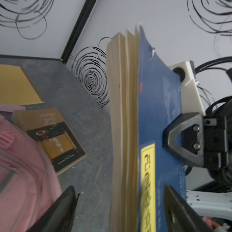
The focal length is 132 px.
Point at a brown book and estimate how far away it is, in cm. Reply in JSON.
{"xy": [53, 137], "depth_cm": 42.3}
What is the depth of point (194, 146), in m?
0.173
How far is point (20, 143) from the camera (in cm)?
31.9
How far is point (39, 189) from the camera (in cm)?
29.2
